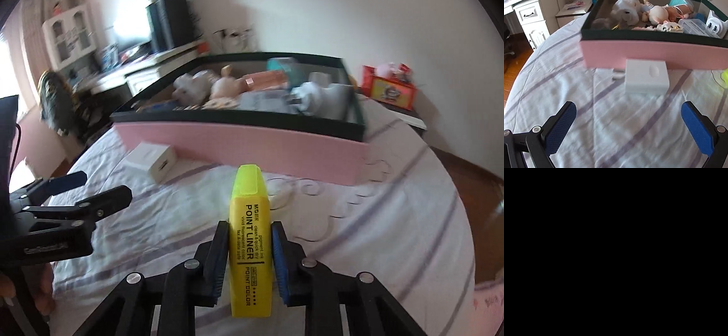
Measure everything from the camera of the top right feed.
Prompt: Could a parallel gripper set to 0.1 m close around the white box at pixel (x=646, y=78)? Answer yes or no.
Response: Yes.

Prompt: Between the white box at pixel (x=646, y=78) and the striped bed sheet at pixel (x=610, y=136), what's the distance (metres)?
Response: 0.072

